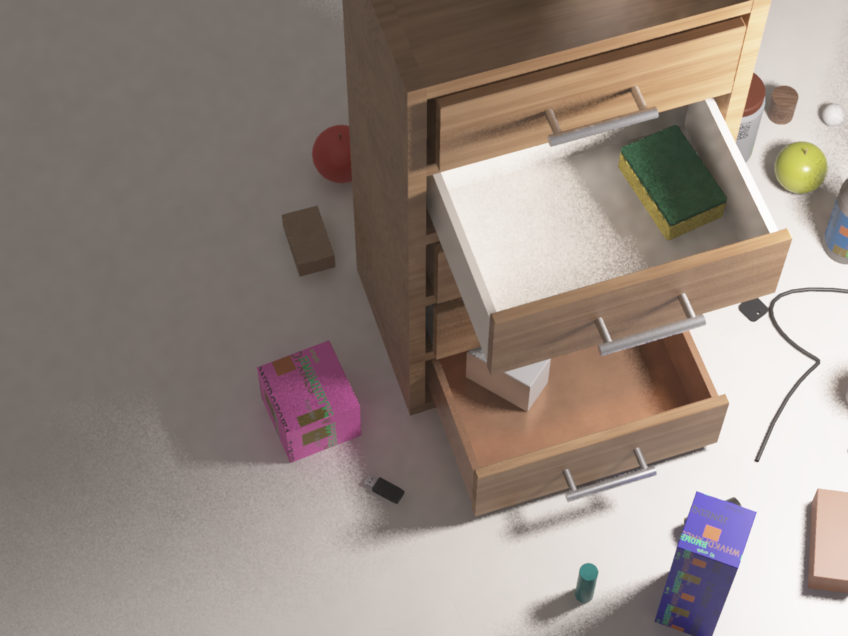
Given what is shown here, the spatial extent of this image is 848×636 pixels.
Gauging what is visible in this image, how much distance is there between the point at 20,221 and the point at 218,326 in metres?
0.29

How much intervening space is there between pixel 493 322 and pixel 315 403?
46.3 cm

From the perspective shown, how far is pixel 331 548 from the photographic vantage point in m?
2.16

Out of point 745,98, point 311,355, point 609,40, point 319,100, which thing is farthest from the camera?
point 319,100

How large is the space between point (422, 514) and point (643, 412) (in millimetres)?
276

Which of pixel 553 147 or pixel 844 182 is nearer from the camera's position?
pixel 553 147

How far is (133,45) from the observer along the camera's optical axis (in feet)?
8.17

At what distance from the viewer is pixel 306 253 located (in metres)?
2.31

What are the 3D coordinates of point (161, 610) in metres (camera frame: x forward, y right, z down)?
(2.121, -0.285, 0.317)

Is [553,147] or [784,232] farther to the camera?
[553,147]

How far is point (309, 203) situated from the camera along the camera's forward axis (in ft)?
7.79

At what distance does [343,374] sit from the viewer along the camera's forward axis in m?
2.17

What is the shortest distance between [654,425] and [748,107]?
432 millimetres

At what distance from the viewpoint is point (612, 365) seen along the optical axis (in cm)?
224.4

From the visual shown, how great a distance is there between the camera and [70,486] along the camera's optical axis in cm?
219.1

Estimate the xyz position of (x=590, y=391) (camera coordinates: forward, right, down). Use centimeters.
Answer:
(222.8, 19.0, 8.3)

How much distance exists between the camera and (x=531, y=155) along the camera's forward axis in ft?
6.29
